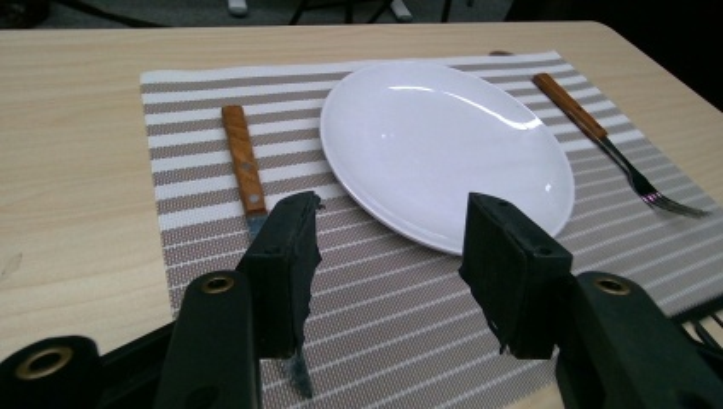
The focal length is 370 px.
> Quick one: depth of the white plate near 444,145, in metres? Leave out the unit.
0.300
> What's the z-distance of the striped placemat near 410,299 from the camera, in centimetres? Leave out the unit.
22.0
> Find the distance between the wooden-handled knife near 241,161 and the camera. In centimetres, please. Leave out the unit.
23.9
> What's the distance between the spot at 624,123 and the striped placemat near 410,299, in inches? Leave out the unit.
12.9
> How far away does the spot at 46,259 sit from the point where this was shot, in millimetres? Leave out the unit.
193
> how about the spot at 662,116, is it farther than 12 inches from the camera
yep
